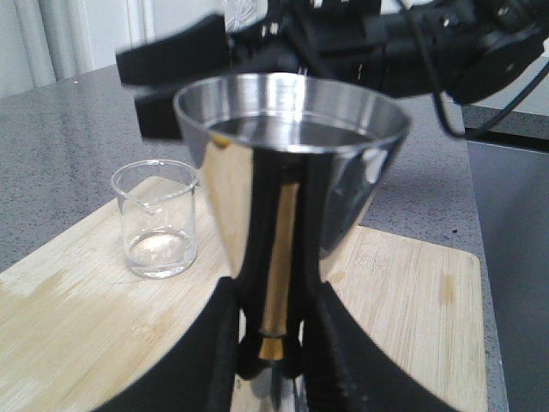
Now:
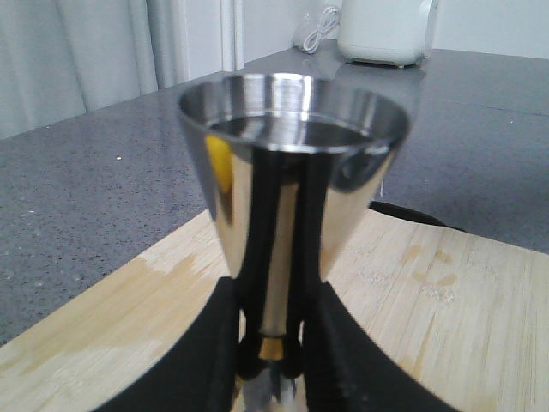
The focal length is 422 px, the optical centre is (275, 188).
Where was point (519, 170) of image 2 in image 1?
[419, 158]
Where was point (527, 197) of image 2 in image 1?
[424, 185]
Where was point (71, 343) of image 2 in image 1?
out of view
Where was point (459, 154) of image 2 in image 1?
hidden
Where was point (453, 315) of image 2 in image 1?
hidden
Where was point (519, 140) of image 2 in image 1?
[422, 127]
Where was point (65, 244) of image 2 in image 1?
out of view
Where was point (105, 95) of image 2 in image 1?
out of view
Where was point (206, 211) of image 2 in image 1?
[86, 219]
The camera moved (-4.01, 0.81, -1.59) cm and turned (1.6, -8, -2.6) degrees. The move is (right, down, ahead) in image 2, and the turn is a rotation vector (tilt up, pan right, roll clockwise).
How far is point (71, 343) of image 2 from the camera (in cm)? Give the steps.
Match in image 1: out of view, so can't triangulate
Estimated depth ≈ 22.5 cm
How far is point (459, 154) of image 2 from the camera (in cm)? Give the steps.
Match in image 1: hidden, so can't triangulate
Estimated depth ≈ 52.9 cm
